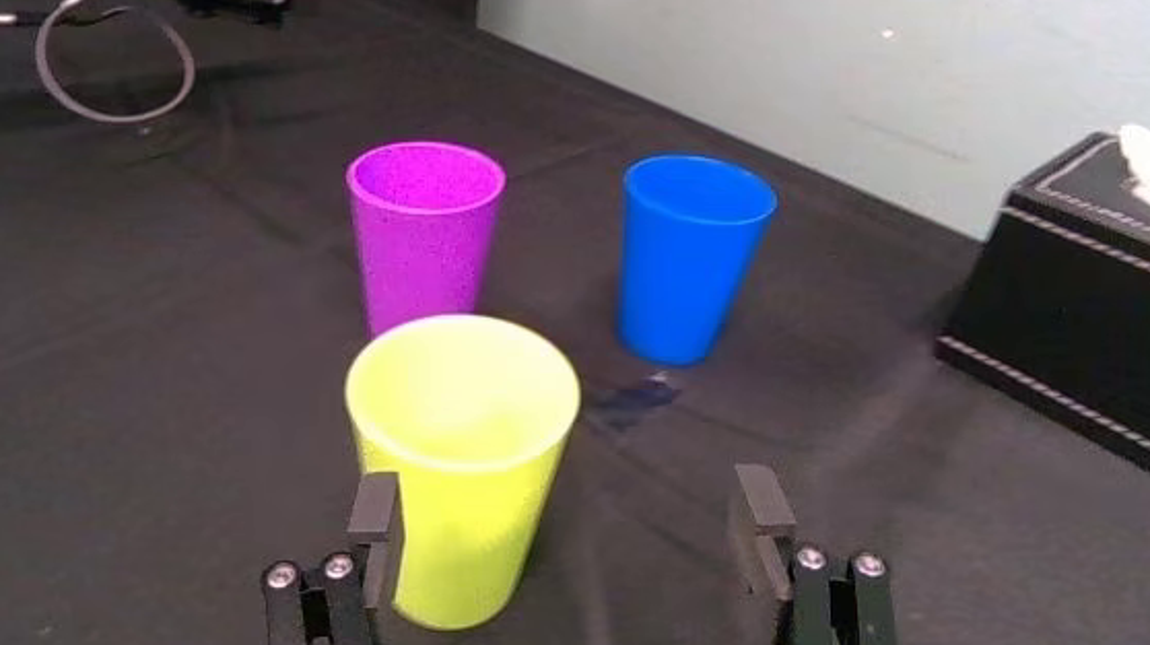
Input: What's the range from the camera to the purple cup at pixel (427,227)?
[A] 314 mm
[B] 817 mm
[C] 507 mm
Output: A
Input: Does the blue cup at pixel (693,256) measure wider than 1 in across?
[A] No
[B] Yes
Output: B
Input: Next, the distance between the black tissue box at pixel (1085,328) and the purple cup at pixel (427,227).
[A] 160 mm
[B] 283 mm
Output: B
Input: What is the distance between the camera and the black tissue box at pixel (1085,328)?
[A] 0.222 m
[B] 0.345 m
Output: B
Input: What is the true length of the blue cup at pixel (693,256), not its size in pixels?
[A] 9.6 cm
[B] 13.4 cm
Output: A
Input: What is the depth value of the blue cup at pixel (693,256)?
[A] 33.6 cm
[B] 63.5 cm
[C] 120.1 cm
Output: A
